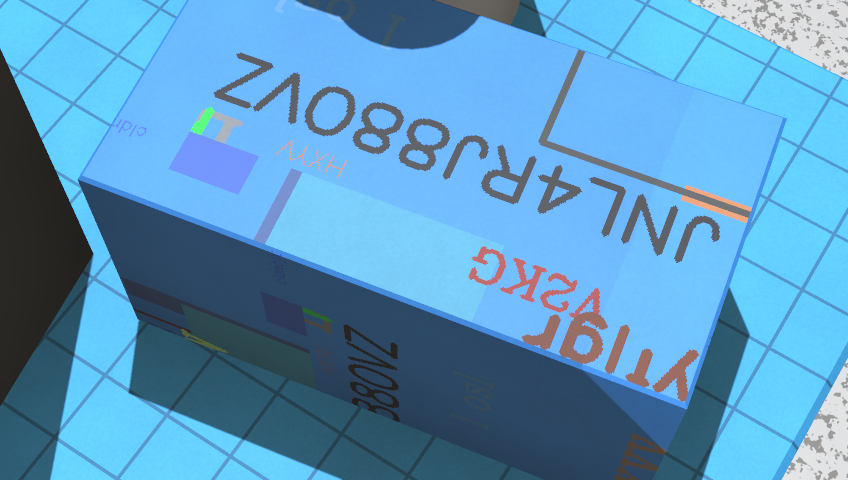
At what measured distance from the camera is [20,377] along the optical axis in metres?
0.33

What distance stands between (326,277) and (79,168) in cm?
11.5

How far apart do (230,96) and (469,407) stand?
8.3 centimetres

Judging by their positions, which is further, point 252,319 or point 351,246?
point 252,319

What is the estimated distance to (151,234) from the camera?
0.28 m

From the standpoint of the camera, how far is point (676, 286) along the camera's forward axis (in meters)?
0.27

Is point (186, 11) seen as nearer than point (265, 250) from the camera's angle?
No

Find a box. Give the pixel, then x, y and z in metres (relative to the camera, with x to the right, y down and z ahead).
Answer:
[435, 220], at (0.002, -0.004, 0.271)

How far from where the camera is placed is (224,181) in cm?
27.5

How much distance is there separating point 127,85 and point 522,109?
5.18 inches

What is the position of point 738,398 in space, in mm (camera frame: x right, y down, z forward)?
(75, 38, 328)

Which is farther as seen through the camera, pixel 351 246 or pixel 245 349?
pixel 245 349

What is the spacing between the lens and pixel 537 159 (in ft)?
0.91

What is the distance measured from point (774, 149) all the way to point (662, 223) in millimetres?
30

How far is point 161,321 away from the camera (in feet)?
1.08

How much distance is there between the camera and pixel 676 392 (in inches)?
10.03

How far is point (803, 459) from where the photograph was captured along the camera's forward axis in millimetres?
1148

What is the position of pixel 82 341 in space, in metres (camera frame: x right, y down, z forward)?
(-0.082, 0.024, 0.334)
